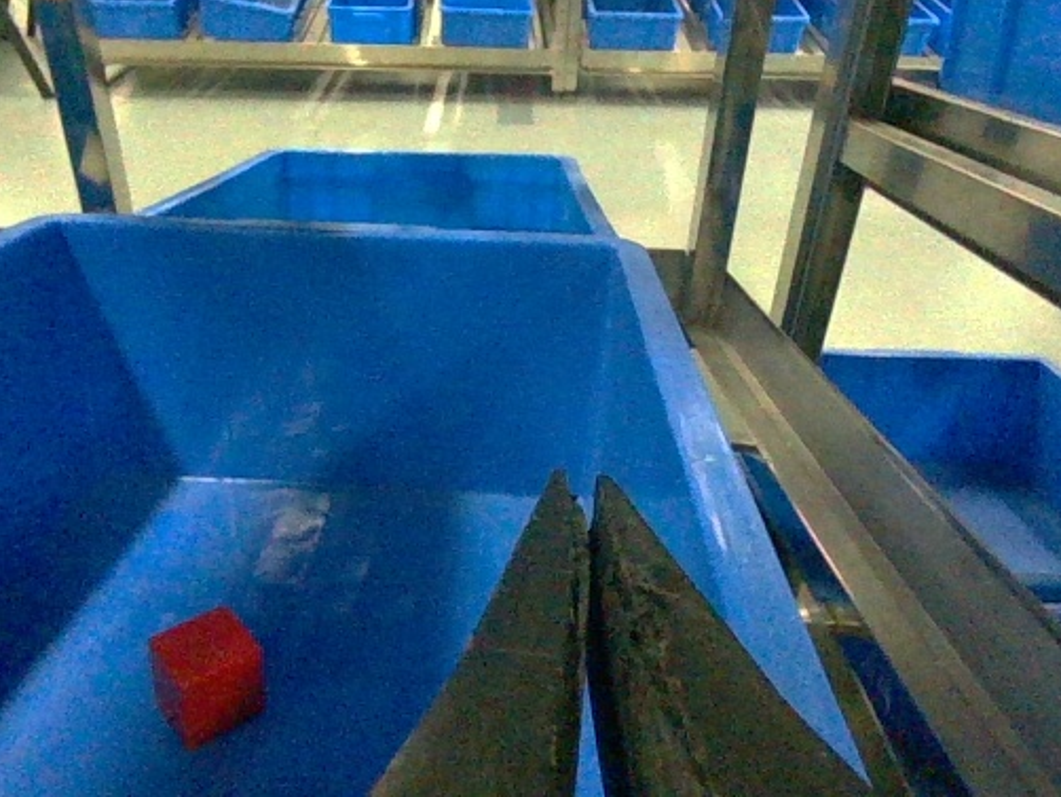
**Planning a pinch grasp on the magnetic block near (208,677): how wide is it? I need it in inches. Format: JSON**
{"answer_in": 1.9}

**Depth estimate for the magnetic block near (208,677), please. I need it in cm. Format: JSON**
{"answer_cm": 35.1}

